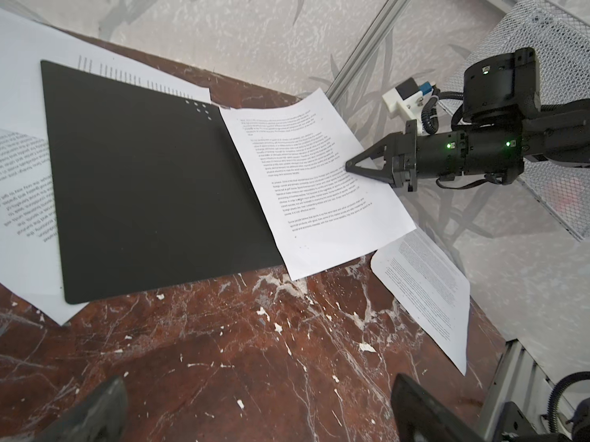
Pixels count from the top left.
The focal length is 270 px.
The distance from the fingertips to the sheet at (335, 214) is 35.2 centimeters.
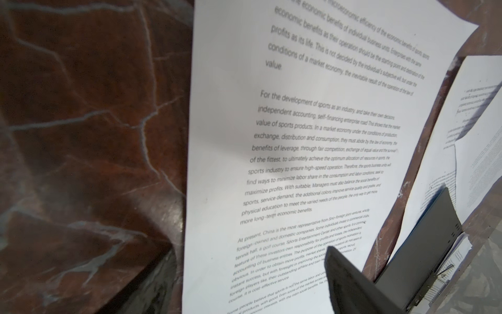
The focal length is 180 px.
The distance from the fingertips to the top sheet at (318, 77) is 10.0 centimeters.
